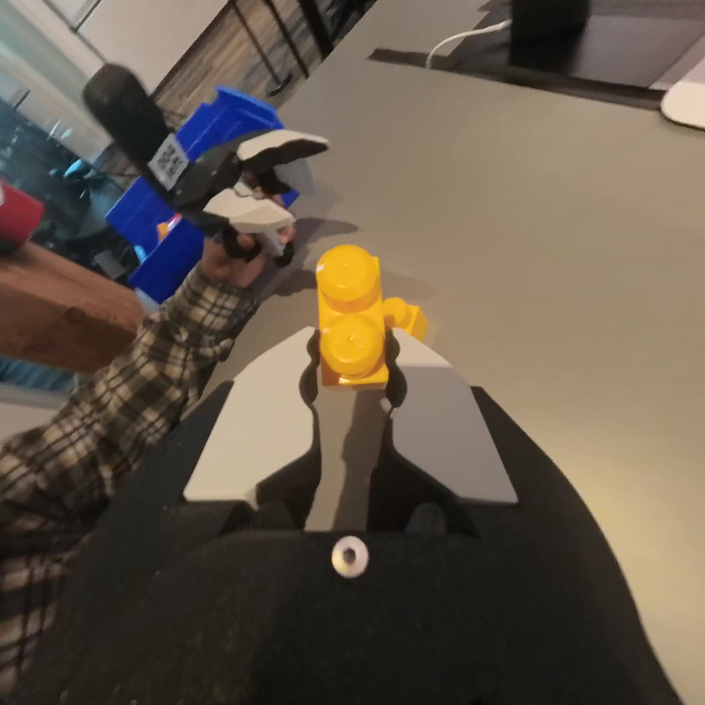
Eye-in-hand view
Input: Could you figure out which of point x=577, y=3 and point x=418, y=485 is farther away?
Output: point x=577, y=3
Input: Give me the range from the camera to point x=680, y=569.
Output: 17.1 cm
Input: depth of point x=526, y=563
Output: 5.2 cm
